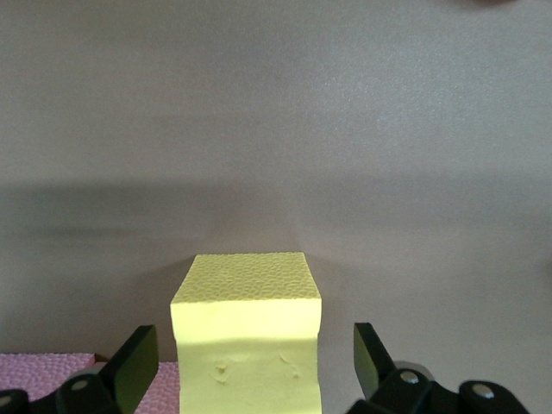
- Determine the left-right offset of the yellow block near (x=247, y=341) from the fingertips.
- left by 0.1 cm
